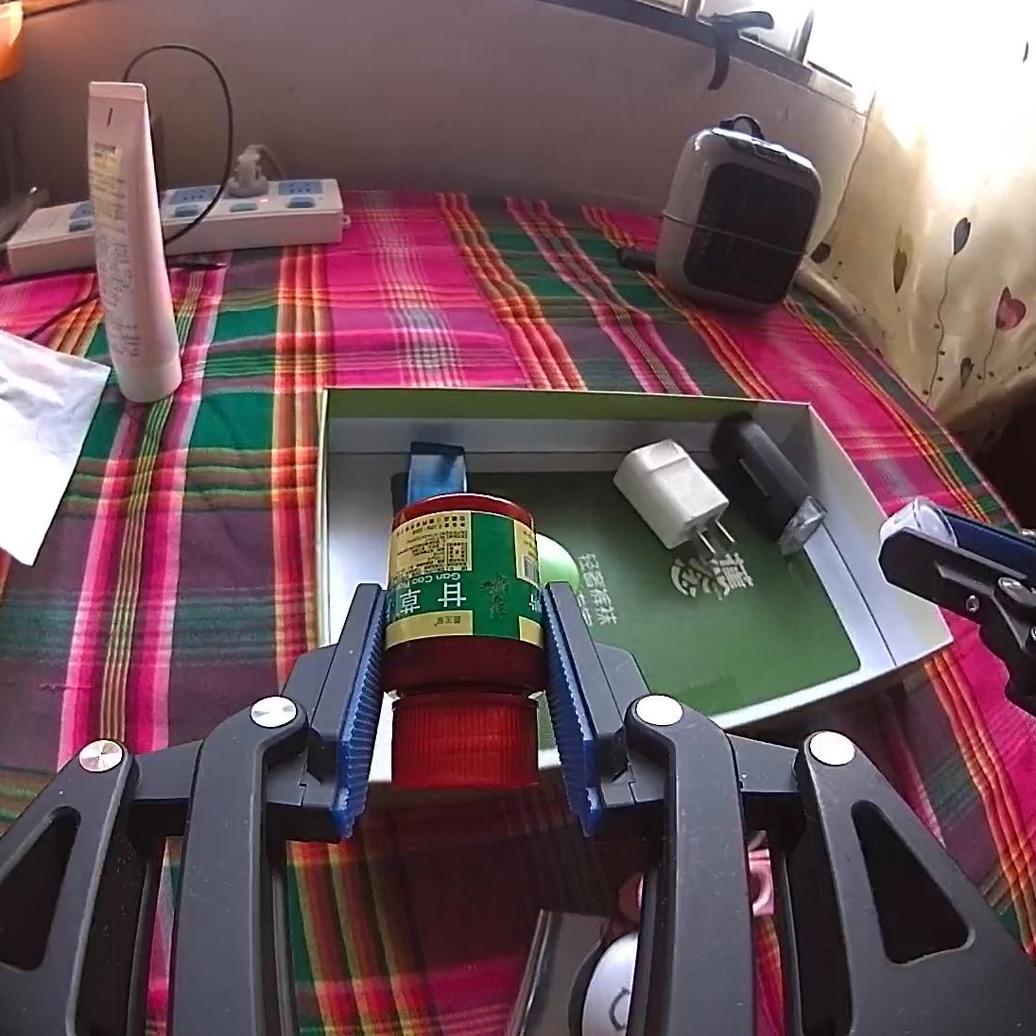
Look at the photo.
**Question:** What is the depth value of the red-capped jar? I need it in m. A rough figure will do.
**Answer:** about 0.10 m

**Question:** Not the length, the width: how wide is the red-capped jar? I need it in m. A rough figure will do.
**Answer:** about 0.03 m

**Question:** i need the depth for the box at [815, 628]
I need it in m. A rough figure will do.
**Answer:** about 0.21 m

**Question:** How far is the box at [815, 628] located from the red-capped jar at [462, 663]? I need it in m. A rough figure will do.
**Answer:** about 0.19 m

